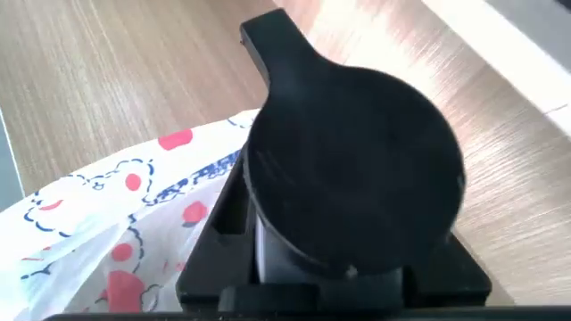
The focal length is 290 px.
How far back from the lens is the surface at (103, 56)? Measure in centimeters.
The surface at (103, 56) sits about 40.3 centimeters away.
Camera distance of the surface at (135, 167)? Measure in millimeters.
About 201 millimeters.
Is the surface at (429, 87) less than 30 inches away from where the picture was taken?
yep
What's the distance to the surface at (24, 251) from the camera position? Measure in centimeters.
15.1 centimeters from the camera.
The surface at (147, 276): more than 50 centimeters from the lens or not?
nope
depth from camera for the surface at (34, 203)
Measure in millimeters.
About 161 millimeters.
